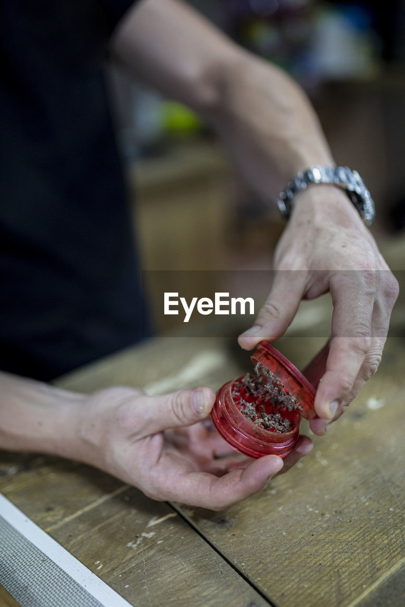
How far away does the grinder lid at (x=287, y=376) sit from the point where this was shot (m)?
0.516
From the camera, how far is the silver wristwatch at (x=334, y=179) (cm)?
63.4
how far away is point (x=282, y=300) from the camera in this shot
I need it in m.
0.585
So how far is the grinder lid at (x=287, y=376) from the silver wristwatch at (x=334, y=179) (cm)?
19.6
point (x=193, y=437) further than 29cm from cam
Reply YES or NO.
YES.
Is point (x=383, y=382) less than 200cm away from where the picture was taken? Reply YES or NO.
YES.
